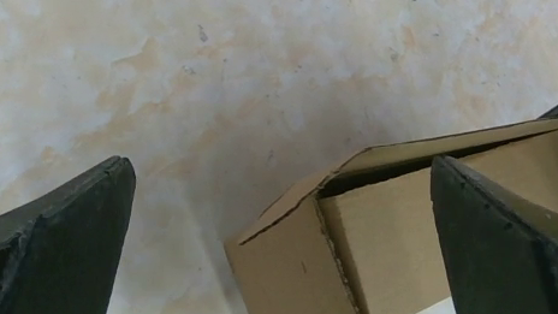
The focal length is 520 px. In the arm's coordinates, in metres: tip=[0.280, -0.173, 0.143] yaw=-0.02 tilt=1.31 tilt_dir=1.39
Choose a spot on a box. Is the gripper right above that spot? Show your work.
Box: at (337, 266)
Where the gripper would land: (149, 233)
Gap right in the image ≈ 0.039 m
Gap up in the image ≈ -0.022 m
Image right, in the arm's axes = (cos(yaw), sin(yaw)) = (cos(-0.02), sin(-0.02)) = (1.000, -0.020)
Image up, in the arm's axes = (-sin(yaw), cos(yaw)) = (0.020, 1.000)
Move = gap right × image right + gap up × image up = 0.039 × (1.000, -0.020) + (-0.022) × (0.020, 1.000) = (0.039, -0.023) m
New position = tip + move = (0.280, -0.173) + (0.039, -0.023) = (0.319, -0.196) m
Length of the move = √(0.039² + (-0.023)²) = 0.045 m
Lined up (within 0.02 m)? 0.045 ≥ 0.02, so no
